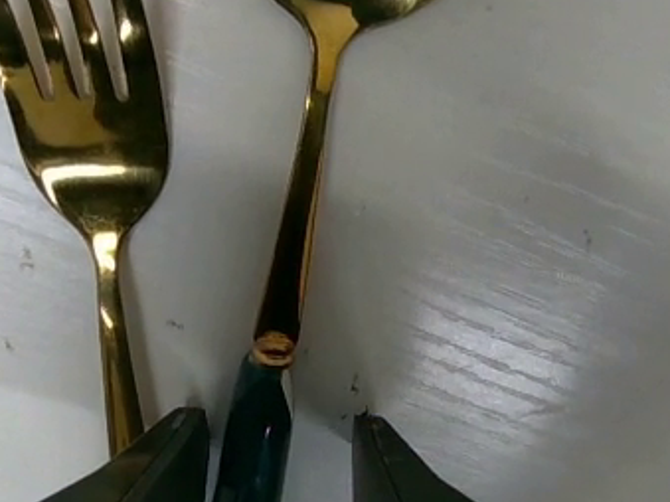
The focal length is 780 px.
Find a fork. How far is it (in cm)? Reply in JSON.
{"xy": [91, 141], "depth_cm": 12.0}
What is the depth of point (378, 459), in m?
0.114
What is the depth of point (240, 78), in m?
0.117
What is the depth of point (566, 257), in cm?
13.3
